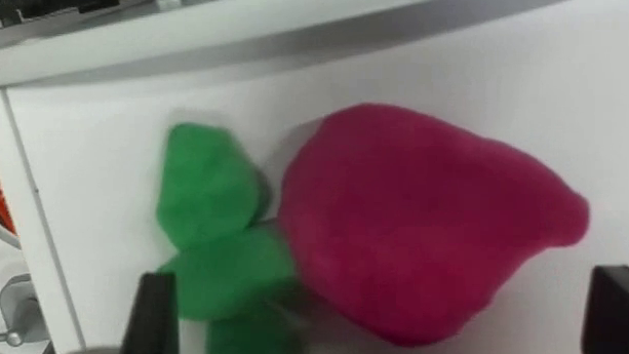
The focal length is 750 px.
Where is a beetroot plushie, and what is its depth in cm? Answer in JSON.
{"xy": [421, 209], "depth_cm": 17.0}
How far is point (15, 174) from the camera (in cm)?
22.0
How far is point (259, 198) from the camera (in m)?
0.21
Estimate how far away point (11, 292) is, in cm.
64.7
